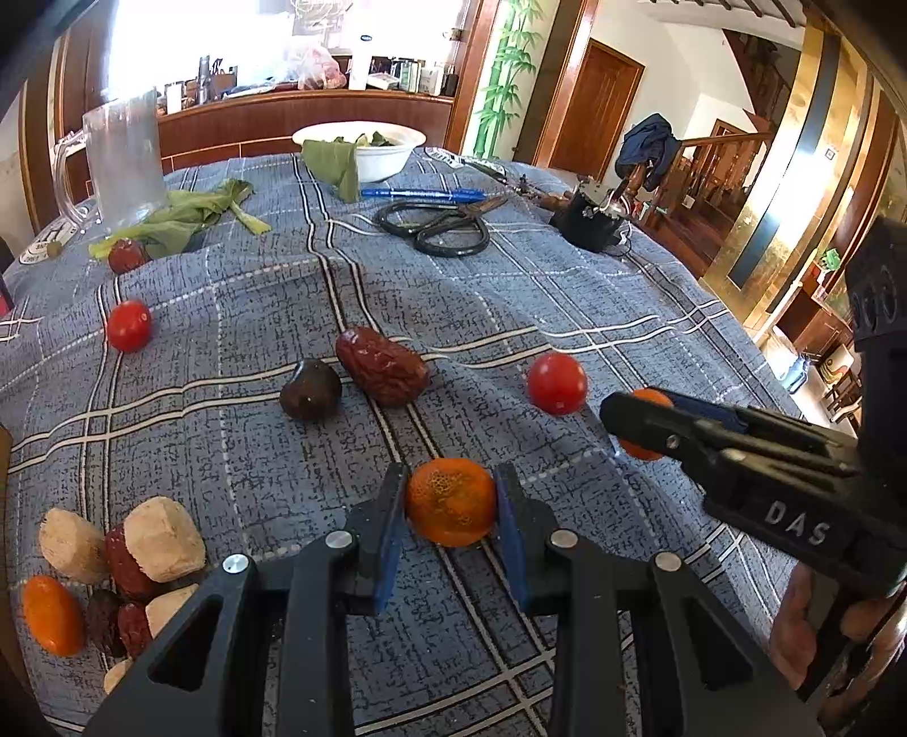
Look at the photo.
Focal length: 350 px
Question: If the small orange at (451, 502) and the black motor were lined up directly in front of the lens without changing how far each is from it, which would stay fully visible, the small orange at (451, 502) or the black motor?
A. the black motor B. the small orange
Answer: B.

Question: If this shot were printed on clear film and looked at from the back, would the dark chestnut appear on the right or left of the black motor?
A. left B. right
Answer: B.

Question: In top-left-origin pixel coordinates, would checking whether the y of the black motor is below the y of the small orange at (451, 502) numerically return true?
A. yes B. no
Answer: A.

Question: Sorting detections by x ascending, would the dark chestnut come before or after an object sitting exactly at the image centre?
A. after B. before
Answer: B.

Question: With depth measured from the camera, does `depth(the dark chestnut) < depth(the black motor)` hold?
A. yes B. no
Answer: A.

Question: Reading this photo right to left, which comes first, the black motor or the small orange at (451, 502)?
A. the black motor B. the small orange
Answer: A.

